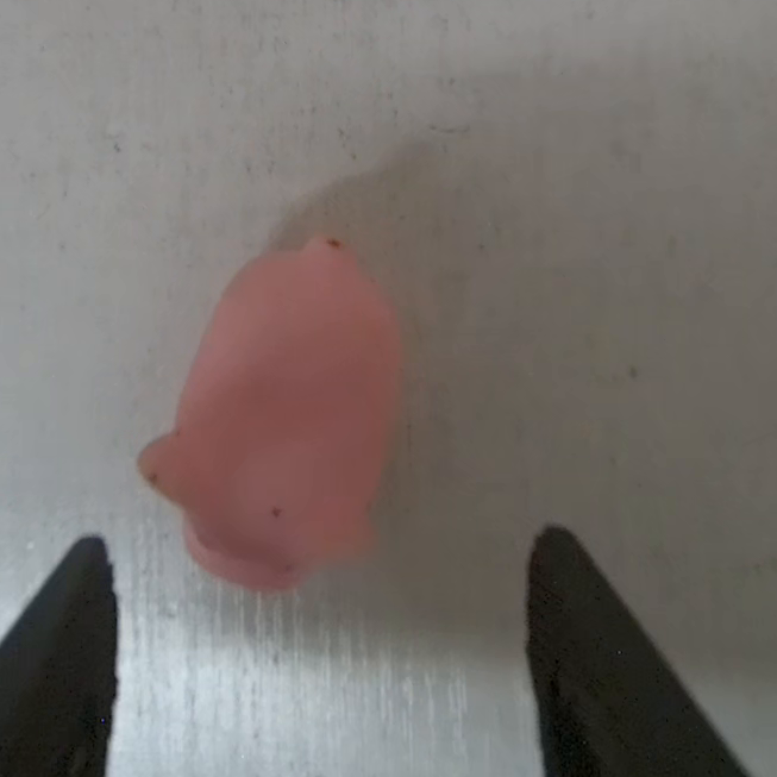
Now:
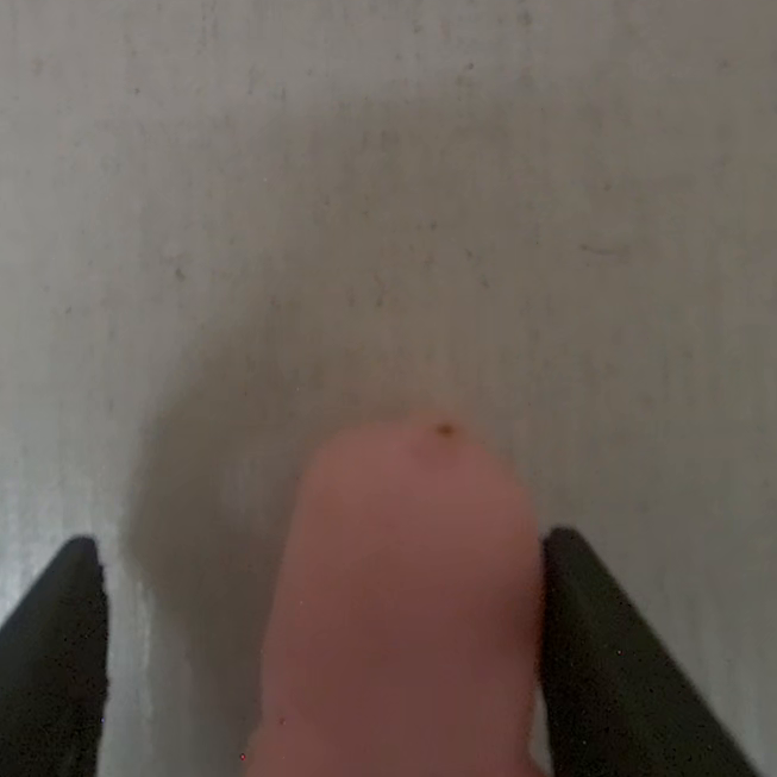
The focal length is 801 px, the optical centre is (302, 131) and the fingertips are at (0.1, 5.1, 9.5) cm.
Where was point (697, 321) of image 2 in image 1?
[523, 186]
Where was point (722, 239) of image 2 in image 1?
[544, 121]
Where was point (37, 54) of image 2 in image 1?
out of view
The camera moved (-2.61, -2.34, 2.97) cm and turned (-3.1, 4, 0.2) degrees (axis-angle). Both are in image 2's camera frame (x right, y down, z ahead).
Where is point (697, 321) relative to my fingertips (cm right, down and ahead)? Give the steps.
Match in image 1: (523, 186)
Lens distortion: small
Without the rotation = (523, 186) rotated by (3.1, -4, -0.2) degrees = (464, 141)
Parallax in x = 464 - 697 = -233 px
Pixels from centre = 464 - 302 = 162 px
Depth = (focal length × move right - pixels from centre × move ahead) / parallax = (801 × (-2.61) - 162 × 2.97) / (-233) = (-2090.61 - 481.14) / (-233) = -2571.75 / (-233) = 11.0 cm
Right of the camera ≈ 5.4 cm
Down from the camera ≈ 2.4 cm
Offset = (right, down, depth) - fingertips = (5.4, 2.4, 11.0) - (0.1, 5.1, 9.5) = (5.3, -2.7, 1.5) cm
Would closing now pinch that exact spot? no
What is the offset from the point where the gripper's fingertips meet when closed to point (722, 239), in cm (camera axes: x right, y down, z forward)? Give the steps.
Match in image 1: (544, 121)
Lens distortion: small
Without the rotation = (544, 121) rotated by (3.1, -4, -0.2) degrees = (484, 77)
Parallax in x = 484 - 722 = -238 px
Pixels from centre = 484 - 302 = 182 px
Depth = (focal length × move right - pixels from centre × move ahead) / parallax = (801 × (-2.61) - 182 × 2.97) / (-238) = (-2090.61 - 540.54) / (-238) = -2631.15 / (-238) = 11.1 cm
Right of the camera = (x - centre x) × depth / focal length = (722 - 302) × 11.1 / 801 = 5.8 cm
Down from the camera = (y - centre y) × depth / focal length = (239 - 131) × 11.1 / 801 = 1.5 cm
Offset = (right, down, depth) - fingertips = (5.8, 1.5, 11.1) - (0.1, 5.1, 9.5) = (5.7, -3.6, 1.6) cm
Would closing now pinch that exact spot? no
